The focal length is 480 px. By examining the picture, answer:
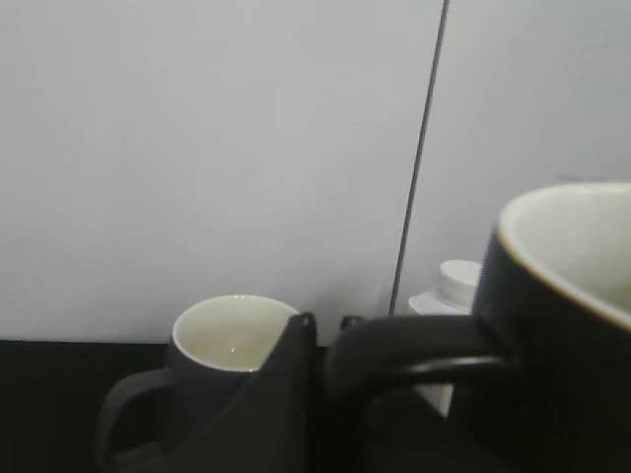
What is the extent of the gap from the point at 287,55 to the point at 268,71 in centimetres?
1.9

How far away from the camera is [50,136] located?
0.39 metres

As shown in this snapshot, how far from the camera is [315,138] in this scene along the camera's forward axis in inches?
16.33

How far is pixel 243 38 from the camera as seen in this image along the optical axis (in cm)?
37.8

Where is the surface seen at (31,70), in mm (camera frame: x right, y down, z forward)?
(-214, -113, 369)

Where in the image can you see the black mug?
(552, 325)

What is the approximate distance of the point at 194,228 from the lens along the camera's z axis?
43.2cm

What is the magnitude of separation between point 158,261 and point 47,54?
187 millimetres

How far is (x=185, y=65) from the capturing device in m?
0.38

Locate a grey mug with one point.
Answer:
(232,340)

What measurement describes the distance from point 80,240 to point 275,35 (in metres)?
0.24

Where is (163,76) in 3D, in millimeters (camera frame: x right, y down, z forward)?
(-119, -113, 381)

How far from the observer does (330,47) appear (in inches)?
15.26

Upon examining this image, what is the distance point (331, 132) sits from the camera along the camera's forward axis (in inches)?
16.31

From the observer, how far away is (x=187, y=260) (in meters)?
0.44

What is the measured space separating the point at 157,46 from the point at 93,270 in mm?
203
